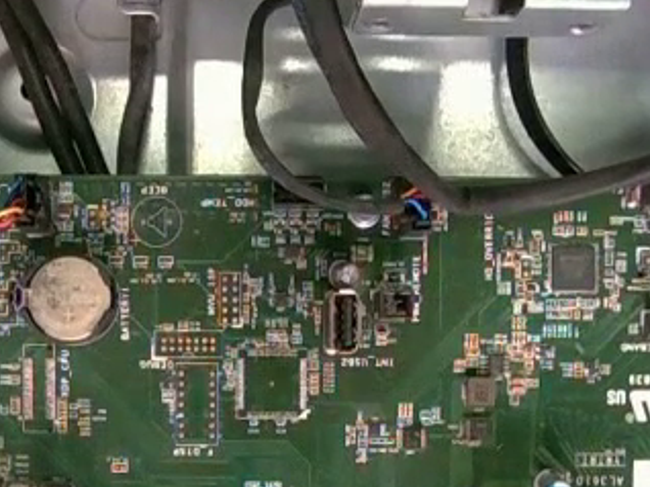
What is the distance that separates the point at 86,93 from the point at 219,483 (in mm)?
108

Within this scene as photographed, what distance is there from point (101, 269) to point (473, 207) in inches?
3.45

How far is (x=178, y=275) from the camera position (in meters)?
0.196

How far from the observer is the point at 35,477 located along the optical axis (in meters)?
0.188

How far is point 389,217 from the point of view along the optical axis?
0.663 ft

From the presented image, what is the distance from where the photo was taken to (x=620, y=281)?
0.206 meters

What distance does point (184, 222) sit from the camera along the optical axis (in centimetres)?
19.8

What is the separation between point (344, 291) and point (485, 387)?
4.4 cm

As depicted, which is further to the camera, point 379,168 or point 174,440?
point 379,168

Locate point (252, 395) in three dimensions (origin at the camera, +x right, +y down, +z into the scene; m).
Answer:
(-0.018, 0.037, 0.195)

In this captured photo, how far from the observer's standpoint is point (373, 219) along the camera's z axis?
200mm

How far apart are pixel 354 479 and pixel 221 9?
125 millimetres

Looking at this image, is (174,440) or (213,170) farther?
(213,170)

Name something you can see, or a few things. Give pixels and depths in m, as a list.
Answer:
- green motherboard (424, 404): 0.198 m

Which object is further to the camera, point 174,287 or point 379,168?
point 379,168

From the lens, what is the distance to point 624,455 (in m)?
0.201

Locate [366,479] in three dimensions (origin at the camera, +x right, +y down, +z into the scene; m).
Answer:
(0.010, 0.058, 0.195)

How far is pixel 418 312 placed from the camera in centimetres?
20.0
